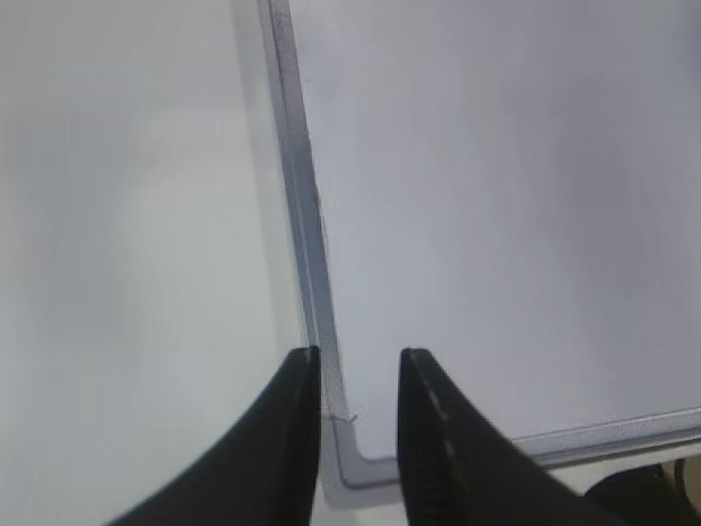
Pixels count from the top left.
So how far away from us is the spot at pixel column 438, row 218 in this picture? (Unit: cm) 33.1 centimeters
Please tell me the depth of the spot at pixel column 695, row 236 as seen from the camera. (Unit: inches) 13.4 inches
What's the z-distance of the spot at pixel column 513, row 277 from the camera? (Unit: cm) 33.1 centimeters
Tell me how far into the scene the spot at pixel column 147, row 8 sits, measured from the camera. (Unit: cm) 33.9 centimeters
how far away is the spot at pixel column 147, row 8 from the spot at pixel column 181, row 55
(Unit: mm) 37 millimeters
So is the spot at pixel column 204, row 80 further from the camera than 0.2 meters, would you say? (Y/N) Y
